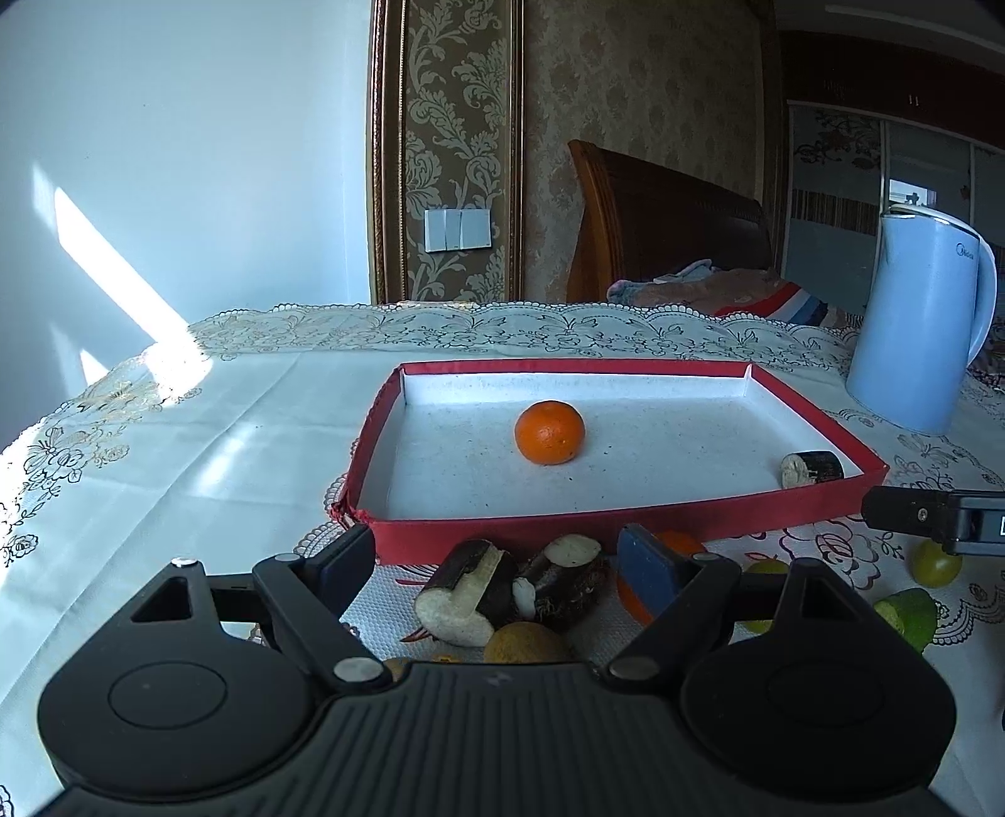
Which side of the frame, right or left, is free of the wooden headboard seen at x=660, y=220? Left.
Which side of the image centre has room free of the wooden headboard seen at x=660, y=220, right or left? Left.
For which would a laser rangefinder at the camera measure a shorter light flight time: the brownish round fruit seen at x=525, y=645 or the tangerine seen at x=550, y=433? The brownish round fruit.
